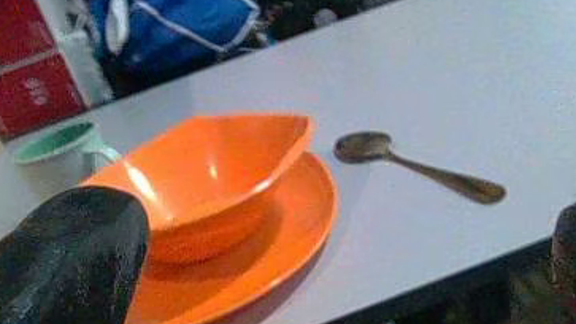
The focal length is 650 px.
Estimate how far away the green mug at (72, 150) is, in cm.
55.8
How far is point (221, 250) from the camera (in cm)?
43.7
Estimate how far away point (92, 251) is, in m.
0.081
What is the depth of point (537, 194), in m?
0.411
